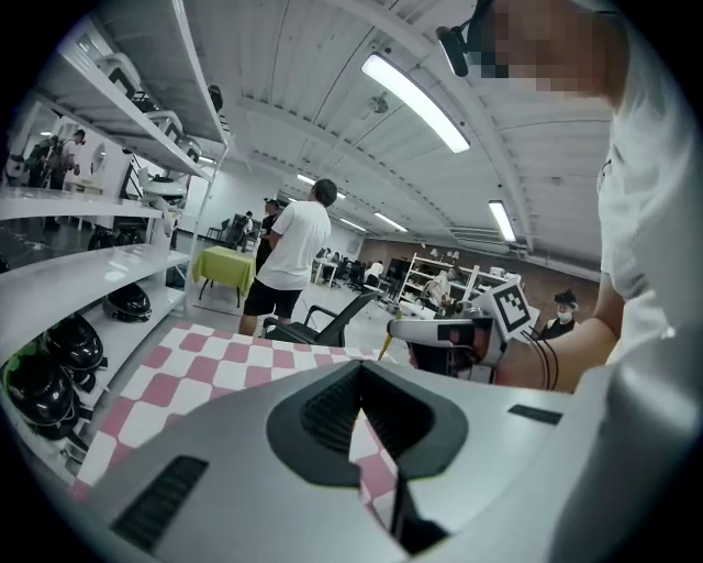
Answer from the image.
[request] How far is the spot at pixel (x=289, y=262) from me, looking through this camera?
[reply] 1.12 meters
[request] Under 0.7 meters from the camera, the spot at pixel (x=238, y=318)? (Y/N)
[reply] N
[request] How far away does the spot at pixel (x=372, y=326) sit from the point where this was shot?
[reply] 3.28 meters
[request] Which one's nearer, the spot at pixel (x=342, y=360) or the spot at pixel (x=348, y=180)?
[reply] The spot at pixel (x=342, y=360)
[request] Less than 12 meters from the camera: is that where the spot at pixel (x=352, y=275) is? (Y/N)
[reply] Y
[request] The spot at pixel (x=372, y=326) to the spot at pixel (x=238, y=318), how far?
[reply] 2.39 meters
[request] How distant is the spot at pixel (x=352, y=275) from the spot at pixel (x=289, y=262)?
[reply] 4.13 meters
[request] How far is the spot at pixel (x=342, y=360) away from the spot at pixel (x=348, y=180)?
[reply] 4.05 meters
